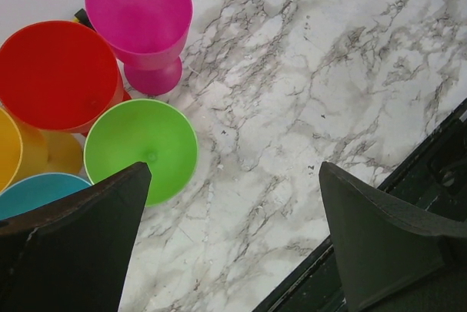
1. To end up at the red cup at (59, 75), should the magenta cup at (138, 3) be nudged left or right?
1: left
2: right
1
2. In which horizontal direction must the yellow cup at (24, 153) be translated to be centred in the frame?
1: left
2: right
2
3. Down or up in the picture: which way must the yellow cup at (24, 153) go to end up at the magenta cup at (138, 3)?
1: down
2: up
2
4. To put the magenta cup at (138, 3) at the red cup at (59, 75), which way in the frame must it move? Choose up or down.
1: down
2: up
1
